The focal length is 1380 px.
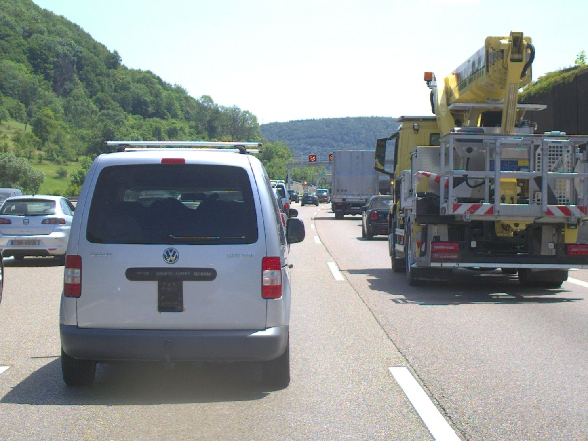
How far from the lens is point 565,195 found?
2079cm

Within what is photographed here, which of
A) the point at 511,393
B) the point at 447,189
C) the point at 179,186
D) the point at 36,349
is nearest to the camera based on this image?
the point at 511,393

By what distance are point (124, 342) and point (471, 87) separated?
16353 mm

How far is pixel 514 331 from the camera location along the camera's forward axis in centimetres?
1479

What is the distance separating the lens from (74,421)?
9.24m

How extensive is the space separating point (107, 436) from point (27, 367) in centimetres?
343

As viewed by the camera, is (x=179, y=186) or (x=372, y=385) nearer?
(x=372, y=385)

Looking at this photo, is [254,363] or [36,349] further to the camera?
[36,349]

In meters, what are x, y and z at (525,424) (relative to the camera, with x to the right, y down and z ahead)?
(1.50, 1.31, 9.00)

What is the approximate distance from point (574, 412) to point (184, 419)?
2672 millimetres

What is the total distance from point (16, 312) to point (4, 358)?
471 cm

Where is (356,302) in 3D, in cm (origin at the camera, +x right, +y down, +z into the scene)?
(85, 110, 1879)

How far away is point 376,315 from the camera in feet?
56.0

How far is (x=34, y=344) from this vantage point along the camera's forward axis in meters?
13.4

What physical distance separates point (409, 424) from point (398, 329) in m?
6.18

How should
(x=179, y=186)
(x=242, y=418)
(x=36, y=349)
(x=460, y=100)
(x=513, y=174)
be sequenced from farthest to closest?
(x=460, y=100) > (x=513, y=174) > (x=36, y=349) > (x=179, y=186) > (x=242, y=418)

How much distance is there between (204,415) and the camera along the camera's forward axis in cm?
928

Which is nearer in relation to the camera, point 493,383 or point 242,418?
point 242,418

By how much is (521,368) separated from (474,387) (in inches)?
53.7

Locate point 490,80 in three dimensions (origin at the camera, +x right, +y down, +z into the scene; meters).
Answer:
(2.97, -2.10, 20.92)

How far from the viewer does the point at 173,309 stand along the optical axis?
9.63m

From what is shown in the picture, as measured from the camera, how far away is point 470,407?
9.74 meters

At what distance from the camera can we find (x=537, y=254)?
20432 mm
